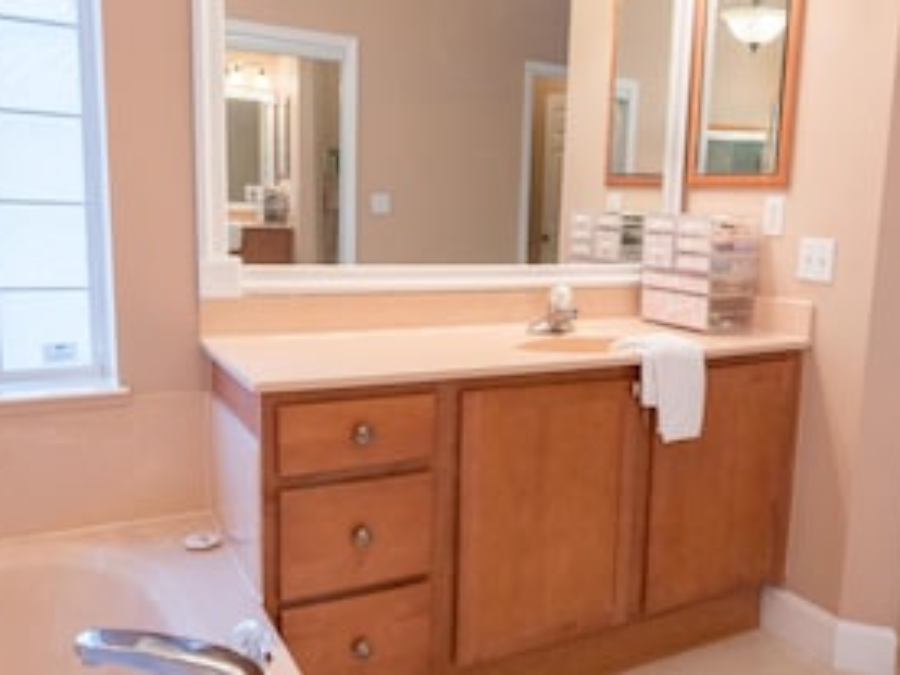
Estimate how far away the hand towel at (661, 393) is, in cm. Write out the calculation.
Edge pixels: (653, 330), (697, 439)
Physical size ≈ 27.4 cm
Size in pixels = √((697 − 653)² + (439 − 330)²) = 118 px
Focal length ≈ 820 px
Depth = focal length × physical size ÷ size in pixels = 820 × 27.4 ÷ 118 = 190.4 cm
